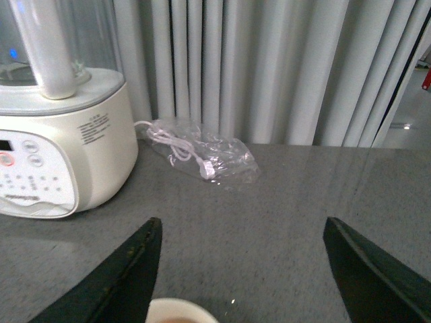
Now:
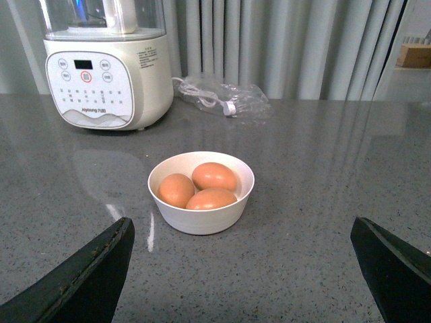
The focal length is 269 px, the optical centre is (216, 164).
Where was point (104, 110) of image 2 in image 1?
[36, 198]
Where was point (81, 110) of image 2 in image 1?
[3, 196]
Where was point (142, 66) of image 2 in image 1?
[86, 141]
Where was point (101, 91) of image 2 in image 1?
[29, 177]
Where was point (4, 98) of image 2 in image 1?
out of view
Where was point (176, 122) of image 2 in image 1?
[140, 191]
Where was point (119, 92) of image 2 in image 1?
[55, 178]
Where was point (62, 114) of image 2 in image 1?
out of view
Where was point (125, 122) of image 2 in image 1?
[68, 211]
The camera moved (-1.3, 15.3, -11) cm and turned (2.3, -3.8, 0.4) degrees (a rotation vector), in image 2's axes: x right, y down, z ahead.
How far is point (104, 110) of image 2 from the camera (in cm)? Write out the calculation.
Match in image 1: (36, 198)
Lens distortion: small
With the camera's turn undone = (36, 198) rotated by (-2.3, 3.8, -0.4) degrees = (60, 209)
Parallax in y = 209 - 110 = 99 px
Pixels from centre = 209 - 164 = 45 px
Depth = (focal length × move down - pixels from centre × move ahead) / parallax = (269 × 15.3 - 45 × (-11)) / 99 = (4115.7 - (-495)) / 99 = 4610.7 / 99 = 46.6 cm
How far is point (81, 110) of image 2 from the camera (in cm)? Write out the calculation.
Match in image 1: (3, 196)
Lens distortion: small
With the camera's turn undone = (3, 196) rotated by (-2.3, 3.8, -0.4) degrees = (30, 207)
Parallax in y = 207 - 110 = 97 px
Pixels from centre = 207 - 164 = 43 px
Depth = (focal length × move down - pixels from centre × move ahead) / parallax = (269 × 15.3 - 43 × (-11)) / 97 = (4115.7 - (-473)) / 97 = 4588.7 / 97 = 47.3 cm
